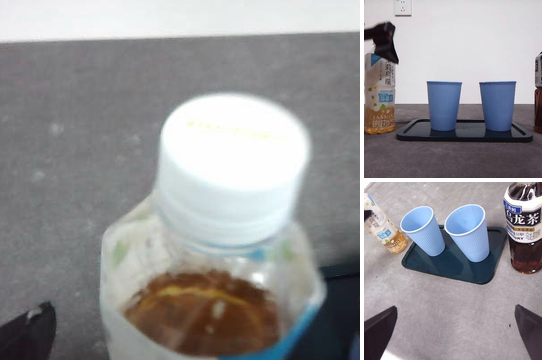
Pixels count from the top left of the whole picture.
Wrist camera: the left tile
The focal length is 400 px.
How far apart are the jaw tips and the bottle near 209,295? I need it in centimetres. About 0.5cm.
